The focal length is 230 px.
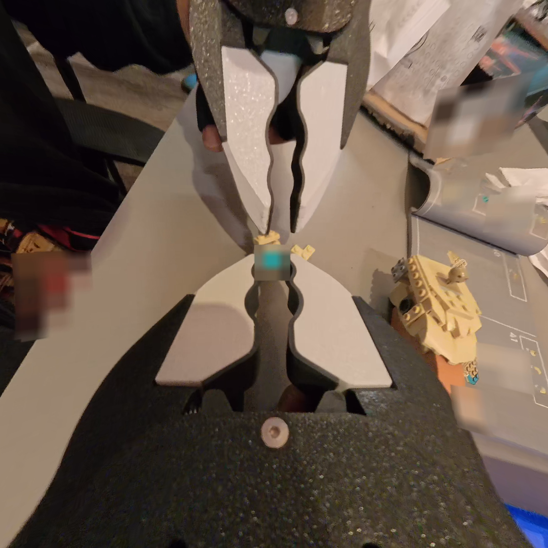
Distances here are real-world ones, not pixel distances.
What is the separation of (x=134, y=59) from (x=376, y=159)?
10.84 inches

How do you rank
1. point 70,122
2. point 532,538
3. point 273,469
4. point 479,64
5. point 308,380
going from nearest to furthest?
point 273,469
point 308,380
point 532,538
point 479,64
point 70,122

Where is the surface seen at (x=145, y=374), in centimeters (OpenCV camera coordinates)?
(-3.6, 2.8, 6.4)

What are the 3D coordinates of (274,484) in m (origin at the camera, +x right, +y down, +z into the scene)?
(0.000, 0.039, 0.043)

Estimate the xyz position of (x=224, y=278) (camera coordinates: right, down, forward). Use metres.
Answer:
(-0.022, 0.002, 0.105)

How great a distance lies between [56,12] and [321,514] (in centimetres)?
36.3

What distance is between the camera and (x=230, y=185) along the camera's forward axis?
8.57 inches

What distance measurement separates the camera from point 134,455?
46 mm

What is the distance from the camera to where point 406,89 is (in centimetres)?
32.6

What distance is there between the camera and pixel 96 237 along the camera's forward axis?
24.1 cm

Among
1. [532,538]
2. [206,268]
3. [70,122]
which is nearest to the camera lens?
[532,538]

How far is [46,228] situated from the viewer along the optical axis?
0.192 metres

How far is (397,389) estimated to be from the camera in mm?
62

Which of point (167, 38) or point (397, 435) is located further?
point (167, 38)

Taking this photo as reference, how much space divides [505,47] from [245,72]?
509 millimetres

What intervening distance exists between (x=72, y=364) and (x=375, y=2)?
50.9cm

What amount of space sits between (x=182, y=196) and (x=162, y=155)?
2.13 inches

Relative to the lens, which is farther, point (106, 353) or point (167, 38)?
point (167, 38)

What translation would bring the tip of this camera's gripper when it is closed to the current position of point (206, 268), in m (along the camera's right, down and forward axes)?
(-0.051, 0.005, 0.031)

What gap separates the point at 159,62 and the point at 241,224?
6.61 inches

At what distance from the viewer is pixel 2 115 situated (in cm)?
15.6

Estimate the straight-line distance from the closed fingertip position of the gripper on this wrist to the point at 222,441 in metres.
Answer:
0.106

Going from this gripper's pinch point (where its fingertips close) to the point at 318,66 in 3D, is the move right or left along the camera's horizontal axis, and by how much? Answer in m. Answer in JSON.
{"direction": "right", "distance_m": 0.024}

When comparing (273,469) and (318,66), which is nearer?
(273,469)

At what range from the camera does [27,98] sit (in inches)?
6.83

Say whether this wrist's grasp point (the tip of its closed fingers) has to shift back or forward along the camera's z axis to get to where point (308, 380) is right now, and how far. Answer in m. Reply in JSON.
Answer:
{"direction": "back", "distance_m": 0.073}

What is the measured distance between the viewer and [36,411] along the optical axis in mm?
119
